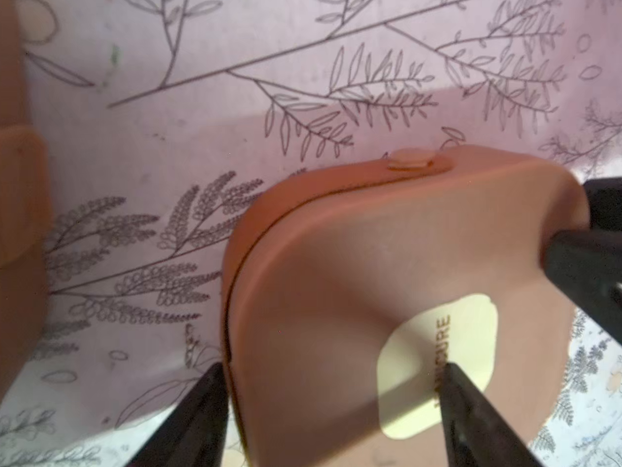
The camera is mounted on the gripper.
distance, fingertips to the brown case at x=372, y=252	0.043 metres
